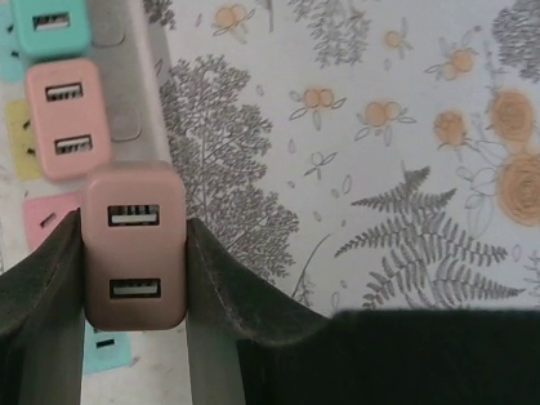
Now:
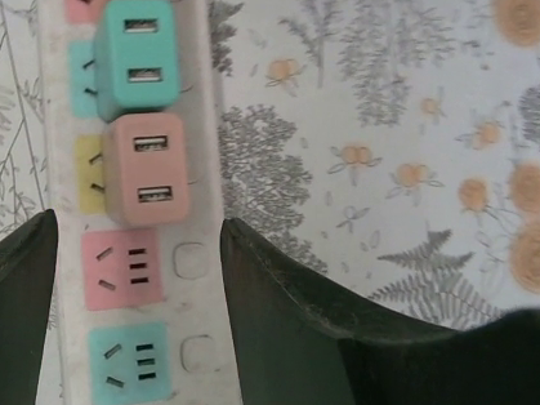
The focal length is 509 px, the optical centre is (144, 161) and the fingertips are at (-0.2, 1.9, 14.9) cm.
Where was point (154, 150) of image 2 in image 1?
[68, 98]
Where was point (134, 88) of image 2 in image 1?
[41, 36]
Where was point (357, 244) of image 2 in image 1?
[328, 191]
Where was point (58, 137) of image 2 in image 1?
out of view
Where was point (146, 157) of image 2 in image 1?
[60, 106]
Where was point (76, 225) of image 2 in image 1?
[16, 193]
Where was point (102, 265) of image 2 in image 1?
[46, 231]
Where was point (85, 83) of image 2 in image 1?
[11, 46]
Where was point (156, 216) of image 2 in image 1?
[76, 166]
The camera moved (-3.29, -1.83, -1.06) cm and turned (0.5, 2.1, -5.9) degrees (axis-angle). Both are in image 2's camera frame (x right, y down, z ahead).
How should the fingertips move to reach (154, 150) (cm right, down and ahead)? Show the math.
Match in image 1: (68, 98)
Lens distortion: small
With the camera's turn undone = (68, 98) rotated by (-0.5, -2.1, 5.9) degrees = (56, 94)
Disparity in x = 56 - 154 = -98 px
Pixels from centre = 56 - 144 = -88 px
Depth = (focal length * move right - pixels from centre * move ahead) / disparity = (509 * (-3.29) - (-88) * (-1.06)) / (-98) = (-1674.61 - 93.28) / (-98) = -1767.89 / (-98) = 18.0 cm
Right of the camera = (x - centre x) * depth / focal length = (154 - 144) * 18.0 / 509 = 0.4 cm
Down from the camera = (y - centre y) * depth / focal length = (150 - 161) * 18.0 / 509 = -0.4 cm
Offset = (right, down, depth) - fingertips = (0.4, -0.4, 18.0) - (-0.2, 1.9, 14.9) = (0.6, -2.3, 3.1) cm
Would the fingertips close on that exact spot? no
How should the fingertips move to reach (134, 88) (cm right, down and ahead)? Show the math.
Match in image 1: (41, 36)
Lens distortion: small
With the camera's turn undone = (41, 36) rotated by (-0.5, -2.1, 5.9) degrees = (35, 29)
Disparity in x = 35 - 134 = -99 px
Pixels from centre = 35 - 144 = -109 px
Depth = (focal length * move right - pixels from centre * move ahead) / disparity = (509 * (-3.29) - (-109) * (-1.06)) / (-99) = (-1674.61 - 115.54) / (-99) = -1790.15 / (-99) = 18.1 cm
Right of the camera = (x - centre x) * depth / focal length = (134 - 144) * 18.1 / 509 = -0.4 cm
Down from the camera = (y - centre y) * depth / focal length = (88 - 161) * 18.1 / 509 = -2.6 cm
Offset = (right, down, depth) - fingertips = (-0.4, -2.6, 18.1) - (-0.2, 1.9, 14.9) = (-0.2, -4.5, 3.2) cm
Would the fingertips close on that exact spot? no
